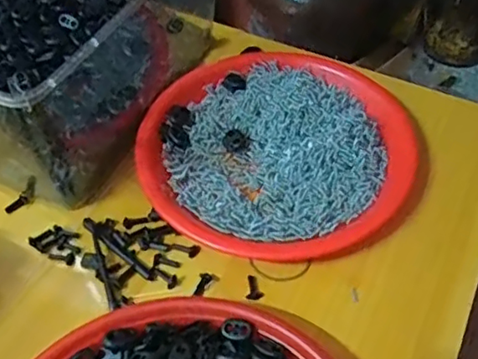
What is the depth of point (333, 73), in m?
0.48
